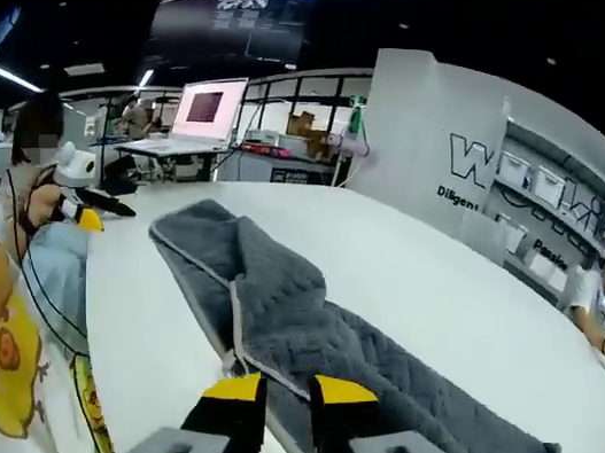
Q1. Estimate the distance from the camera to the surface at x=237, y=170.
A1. 259.9 centimeters

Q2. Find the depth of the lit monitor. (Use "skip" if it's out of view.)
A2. 74.6 centimeters

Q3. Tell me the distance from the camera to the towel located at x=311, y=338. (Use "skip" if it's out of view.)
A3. 18.7 centimeters

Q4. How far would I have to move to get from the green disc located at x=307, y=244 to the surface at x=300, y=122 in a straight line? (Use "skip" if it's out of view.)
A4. skip

